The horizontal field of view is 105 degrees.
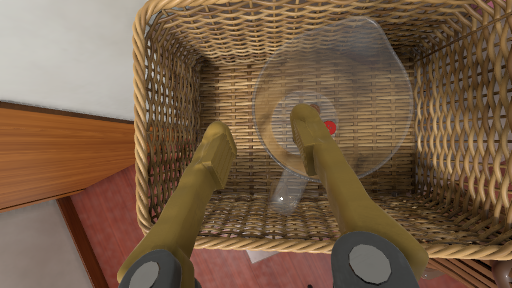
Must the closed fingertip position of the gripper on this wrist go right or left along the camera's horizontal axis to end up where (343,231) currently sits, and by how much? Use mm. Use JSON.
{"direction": "right", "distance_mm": 26}

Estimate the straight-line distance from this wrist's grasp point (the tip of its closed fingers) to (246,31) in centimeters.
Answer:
16.3

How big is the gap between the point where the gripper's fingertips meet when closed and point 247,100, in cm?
18.3

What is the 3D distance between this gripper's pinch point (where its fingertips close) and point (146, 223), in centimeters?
15.4

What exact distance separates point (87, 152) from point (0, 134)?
1.081ft

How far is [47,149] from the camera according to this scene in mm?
578

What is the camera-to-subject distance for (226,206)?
26.6 cm

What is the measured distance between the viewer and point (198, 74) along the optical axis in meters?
0.311

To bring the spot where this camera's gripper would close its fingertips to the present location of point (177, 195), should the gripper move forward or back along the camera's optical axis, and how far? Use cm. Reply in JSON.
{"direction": "back", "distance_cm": 4.5}

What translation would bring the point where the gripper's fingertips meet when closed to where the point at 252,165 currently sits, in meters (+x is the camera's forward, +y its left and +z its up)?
(0.171, 0.009, -0.041)

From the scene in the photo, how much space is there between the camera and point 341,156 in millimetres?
85

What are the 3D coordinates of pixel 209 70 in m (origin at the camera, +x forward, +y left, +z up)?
(0.313, 0.074, 0.116)

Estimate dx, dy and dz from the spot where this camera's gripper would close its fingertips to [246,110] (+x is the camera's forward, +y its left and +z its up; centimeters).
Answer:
(16.9, 1.9, 4.4)

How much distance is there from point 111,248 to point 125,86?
133.6 cm

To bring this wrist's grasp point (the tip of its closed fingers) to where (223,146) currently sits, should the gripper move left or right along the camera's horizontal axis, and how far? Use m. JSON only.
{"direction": "left", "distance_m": 0.024}

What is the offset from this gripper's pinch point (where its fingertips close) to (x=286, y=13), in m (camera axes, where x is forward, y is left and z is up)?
(0.073, -0.028, 0.130)

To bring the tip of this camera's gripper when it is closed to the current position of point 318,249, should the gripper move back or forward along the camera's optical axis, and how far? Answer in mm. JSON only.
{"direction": "forward", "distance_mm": 41}

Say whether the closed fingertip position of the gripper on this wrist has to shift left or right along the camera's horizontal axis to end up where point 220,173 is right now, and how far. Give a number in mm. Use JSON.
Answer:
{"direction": "left", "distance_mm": 24}

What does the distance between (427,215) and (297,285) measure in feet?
4.001

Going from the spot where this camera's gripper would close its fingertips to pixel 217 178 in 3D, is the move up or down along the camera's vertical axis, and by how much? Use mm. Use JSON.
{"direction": "down", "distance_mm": 27}
